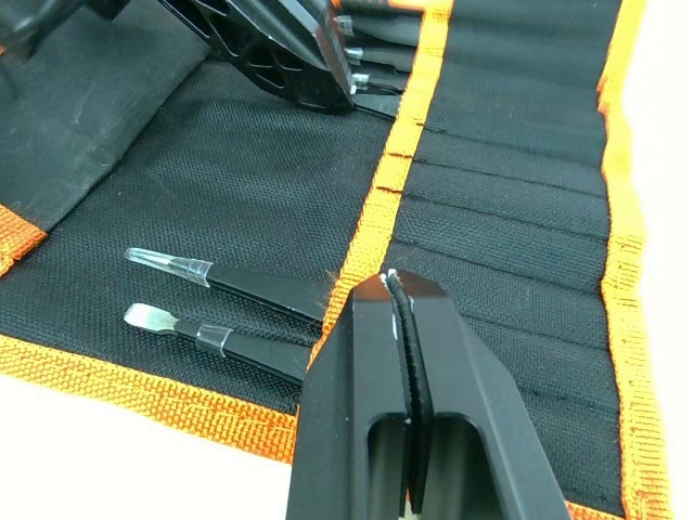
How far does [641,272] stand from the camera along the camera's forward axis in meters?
0.11

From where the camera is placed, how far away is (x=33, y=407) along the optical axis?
9.8 centimetres

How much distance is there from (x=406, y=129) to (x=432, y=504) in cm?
11.1

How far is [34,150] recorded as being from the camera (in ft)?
0.43

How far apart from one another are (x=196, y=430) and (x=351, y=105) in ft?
0.36

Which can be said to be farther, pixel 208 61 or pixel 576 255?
pixel 208 61

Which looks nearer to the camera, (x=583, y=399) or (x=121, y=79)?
(x=583, y=399)

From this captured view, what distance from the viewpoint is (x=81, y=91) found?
0.471 ft

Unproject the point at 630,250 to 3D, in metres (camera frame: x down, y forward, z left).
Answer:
(-0.002, 0.111, -0.076)

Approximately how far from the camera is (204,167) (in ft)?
0.44

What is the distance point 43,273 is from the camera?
118 mm

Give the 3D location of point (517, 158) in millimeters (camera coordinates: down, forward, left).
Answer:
(-31, 133, -55)

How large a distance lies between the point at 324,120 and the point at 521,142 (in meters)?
0.07

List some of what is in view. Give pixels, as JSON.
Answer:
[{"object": "orange band", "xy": [407, 140]}]

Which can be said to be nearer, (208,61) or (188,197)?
(188,197)

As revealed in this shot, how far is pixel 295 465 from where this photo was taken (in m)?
0.05

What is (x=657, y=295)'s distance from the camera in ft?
0.34

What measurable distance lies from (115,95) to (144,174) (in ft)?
0.11
